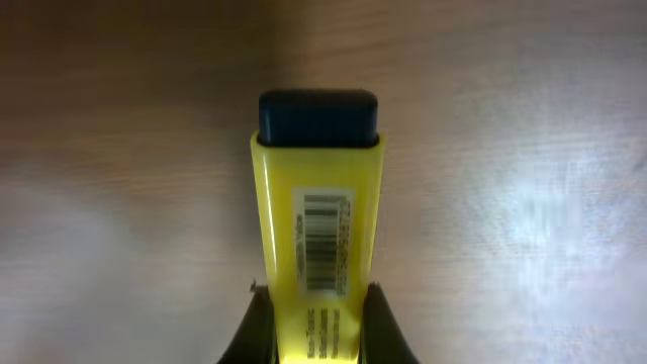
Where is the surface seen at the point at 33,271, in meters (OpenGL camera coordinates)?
(-0.176, -0.056, -0.200)

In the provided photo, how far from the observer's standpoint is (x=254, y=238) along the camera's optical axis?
153 millimetres

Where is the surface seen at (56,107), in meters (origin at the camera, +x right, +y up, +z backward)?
(-0.111, 0.031, -0.136)

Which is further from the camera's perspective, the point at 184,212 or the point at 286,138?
the point at 184,212

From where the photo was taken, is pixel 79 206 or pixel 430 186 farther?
pixel 79 206

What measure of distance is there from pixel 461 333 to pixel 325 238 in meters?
0.133

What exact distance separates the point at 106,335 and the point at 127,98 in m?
0.182

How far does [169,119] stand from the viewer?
0.424ft

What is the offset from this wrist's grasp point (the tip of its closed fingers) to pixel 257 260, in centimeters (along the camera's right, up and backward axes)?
(-3.1, -0.4, -6.5)

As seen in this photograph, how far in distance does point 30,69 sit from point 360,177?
0.147 metres

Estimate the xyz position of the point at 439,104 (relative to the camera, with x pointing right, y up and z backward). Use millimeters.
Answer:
(39, 25, -108)

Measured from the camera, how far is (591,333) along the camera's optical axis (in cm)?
14.6

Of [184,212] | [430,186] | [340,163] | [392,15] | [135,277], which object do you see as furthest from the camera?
[135,277]

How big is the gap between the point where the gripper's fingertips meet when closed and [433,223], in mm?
61

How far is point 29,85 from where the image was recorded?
0.436ft

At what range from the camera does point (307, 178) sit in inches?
2.46

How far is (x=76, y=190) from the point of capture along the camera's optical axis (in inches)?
6.24

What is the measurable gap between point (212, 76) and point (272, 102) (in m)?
0.069

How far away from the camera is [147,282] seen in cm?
18.5

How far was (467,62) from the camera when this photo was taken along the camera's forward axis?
0.101 m

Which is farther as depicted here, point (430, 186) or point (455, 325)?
point (455, 325)

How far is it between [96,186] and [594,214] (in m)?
0.210

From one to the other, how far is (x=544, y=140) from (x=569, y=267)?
2.34 inches

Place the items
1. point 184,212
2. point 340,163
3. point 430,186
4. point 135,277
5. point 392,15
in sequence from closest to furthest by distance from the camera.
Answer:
point 340,163, point 392,15, point 430,186, point 184,212, point 135,277

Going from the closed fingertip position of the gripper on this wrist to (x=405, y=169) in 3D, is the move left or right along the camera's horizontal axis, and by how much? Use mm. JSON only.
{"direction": "right", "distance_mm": 32}

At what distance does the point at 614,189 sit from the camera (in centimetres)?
11.2

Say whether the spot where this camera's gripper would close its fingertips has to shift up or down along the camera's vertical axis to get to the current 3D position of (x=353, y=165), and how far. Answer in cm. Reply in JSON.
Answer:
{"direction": "up", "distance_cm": 3.8}
